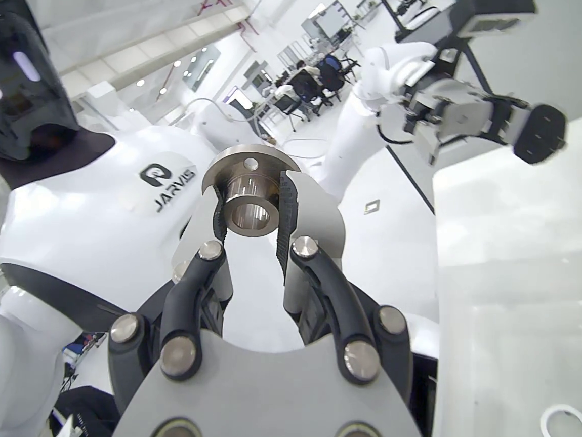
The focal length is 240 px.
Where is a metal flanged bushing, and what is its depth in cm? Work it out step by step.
Pixel: (246, 173)
Opposite edges: (230, 229), (263, 145)
Span in the image = √((263 − 230)² + (229 − 145)²) = 90 px
Physical span ≈ 4.7 cm
Distance = focal length × physical span ÷ span in the image = 240 × 4.7 ÷ 90 = 12.5 cm
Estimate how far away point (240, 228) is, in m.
0.13
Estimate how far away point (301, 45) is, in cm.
502.4
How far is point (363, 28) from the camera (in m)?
4.01
